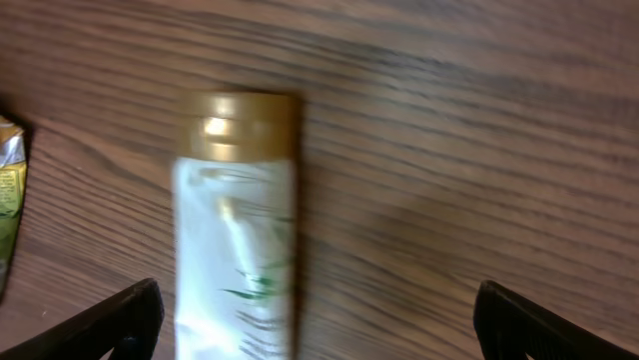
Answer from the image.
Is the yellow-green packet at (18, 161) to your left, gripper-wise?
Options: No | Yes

Yes

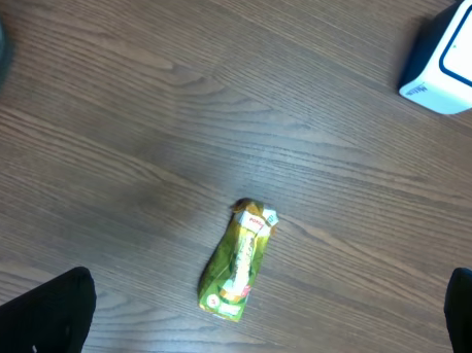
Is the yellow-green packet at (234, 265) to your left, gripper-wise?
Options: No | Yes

Yes

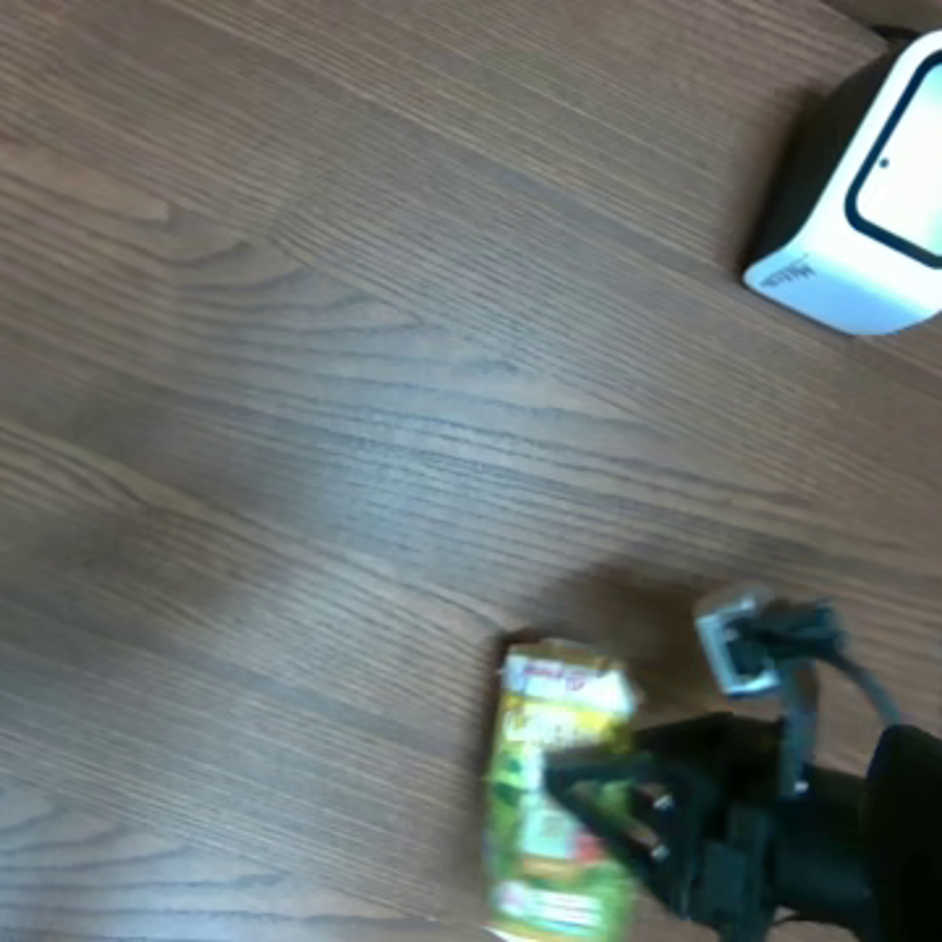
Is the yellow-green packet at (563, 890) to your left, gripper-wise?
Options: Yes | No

No

